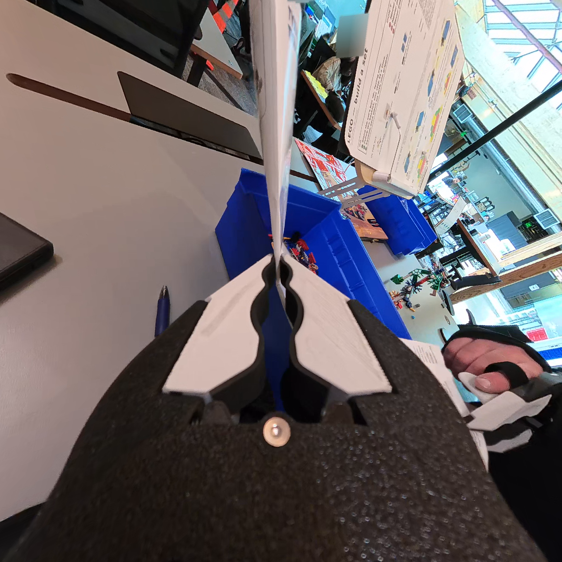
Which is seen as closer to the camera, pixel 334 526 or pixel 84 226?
pixel 334 526

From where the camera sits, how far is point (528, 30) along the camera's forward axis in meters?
4.173

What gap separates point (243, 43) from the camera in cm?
342.6

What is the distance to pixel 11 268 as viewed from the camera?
17.1 centimetres

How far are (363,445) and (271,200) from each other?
11.7 centimetres

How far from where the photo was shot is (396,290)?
2.175 feet

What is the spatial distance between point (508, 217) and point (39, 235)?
7000 mm

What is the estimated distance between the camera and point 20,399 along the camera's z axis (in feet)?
0.518

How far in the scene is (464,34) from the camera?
183.72 inches

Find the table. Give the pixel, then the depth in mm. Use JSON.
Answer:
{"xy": [121, 212], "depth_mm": 262}

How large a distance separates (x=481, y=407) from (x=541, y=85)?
7.057 metres

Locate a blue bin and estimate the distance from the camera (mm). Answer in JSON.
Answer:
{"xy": [334, 237], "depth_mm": 412}

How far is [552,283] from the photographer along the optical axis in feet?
15.732

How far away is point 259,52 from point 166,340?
14.0cm

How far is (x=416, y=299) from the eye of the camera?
28.91 inches

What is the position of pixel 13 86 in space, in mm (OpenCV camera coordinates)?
(-283, -206, 250)

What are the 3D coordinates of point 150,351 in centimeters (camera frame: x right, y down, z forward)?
(-4.1, 2.2, 7.4)

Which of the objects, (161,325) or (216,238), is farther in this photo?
(216,238)

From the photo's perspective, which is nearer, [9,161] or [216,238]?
[9,161]
